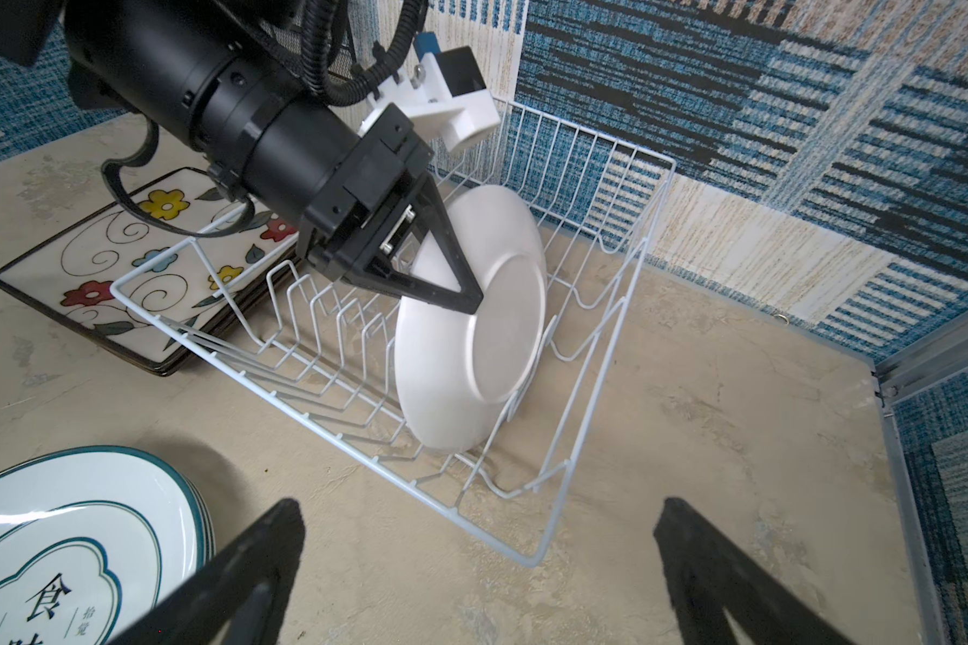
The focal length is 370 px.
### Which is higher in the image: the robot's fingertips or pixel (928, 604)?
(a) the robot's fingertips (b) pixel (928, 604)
a

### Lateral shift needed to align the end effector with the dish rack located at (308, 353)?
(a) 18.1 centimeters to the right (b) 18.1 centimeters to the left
b

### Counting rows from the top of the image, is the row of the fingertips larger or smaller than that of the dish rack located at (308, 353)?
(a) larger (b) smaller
a

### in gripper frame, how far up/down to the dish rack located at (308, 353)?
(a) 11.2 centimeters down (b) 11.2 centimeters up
a

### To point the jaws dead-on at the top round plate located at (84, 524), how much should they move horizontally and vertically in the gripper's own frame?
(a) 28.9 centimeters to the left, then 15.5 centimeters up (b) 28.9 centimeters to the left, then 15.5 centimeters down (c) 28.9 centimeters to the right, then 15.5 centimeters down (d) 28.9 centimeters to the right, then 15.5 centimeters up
b

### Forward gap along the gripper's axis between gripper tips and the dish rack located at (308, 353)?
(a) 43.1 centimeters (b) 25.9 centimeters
b

